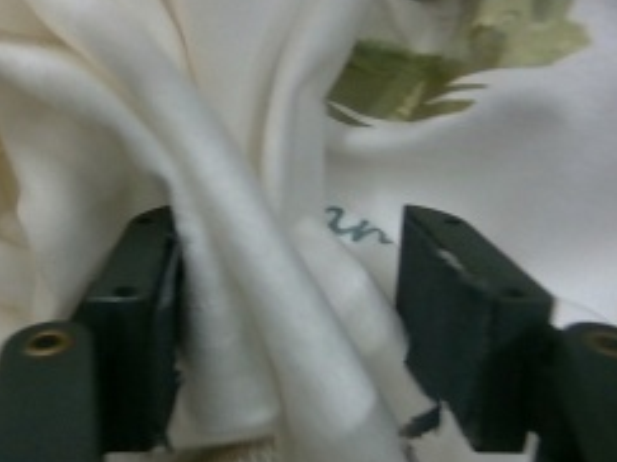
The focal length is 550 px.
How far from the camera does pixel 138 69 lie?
0.261ft

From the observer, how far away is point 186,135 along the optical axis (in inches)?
3.12

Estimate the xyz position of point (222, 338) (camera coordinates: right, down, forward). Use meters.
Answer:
(-0.013, 0.016, 0.082)

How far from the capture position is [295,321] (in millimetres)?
79

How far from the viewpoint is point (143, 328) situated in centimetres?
6.6

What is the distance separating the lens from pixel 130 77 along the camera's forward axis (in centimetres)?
7.9

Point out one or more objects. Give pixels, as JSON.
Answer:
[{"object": "cloth", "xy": [501, 161]}]

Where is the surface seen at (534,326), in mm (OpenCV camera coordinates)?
(27, 12, 71)

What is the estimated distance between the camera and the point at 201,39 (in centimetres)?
9.1

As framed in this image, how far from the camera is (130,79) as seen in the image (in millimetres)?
79

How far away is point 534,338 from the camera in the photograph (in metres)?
0.07
